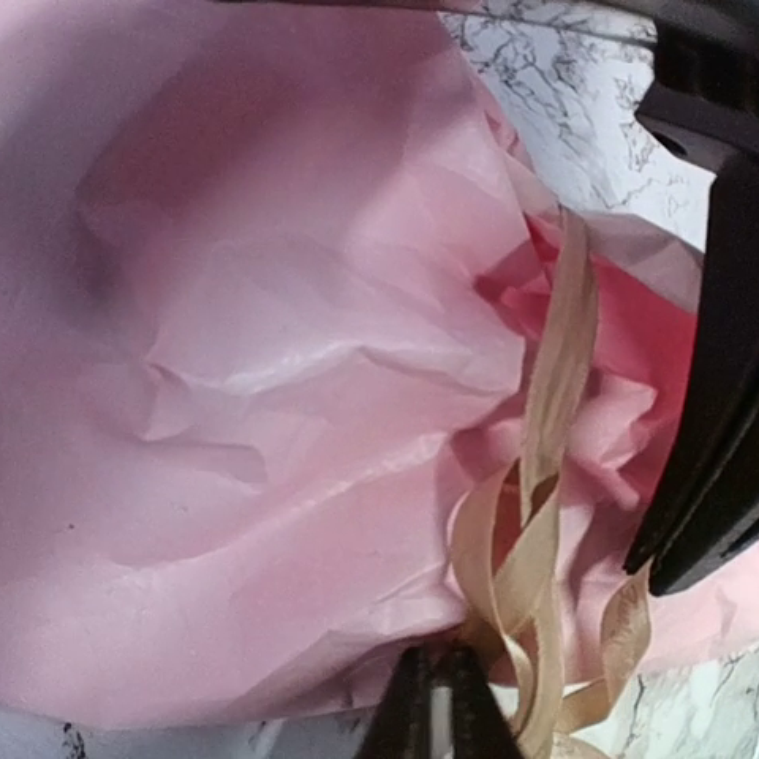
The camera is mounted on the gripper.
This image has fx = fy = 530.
<question>Must the jaws be moved left so they line up with the tan ribbon located at <511, 596>?</question>
<answer>Nope.</answer>
<question>Compute the depth of the pink paper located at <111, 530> in camera coordinates. Measure in m. Number only.</question>
<answer>0.077</answer>
<question>Horizontal alignment with the pink paper requires moving which way, left or right?</question>
<answer>left</answer>
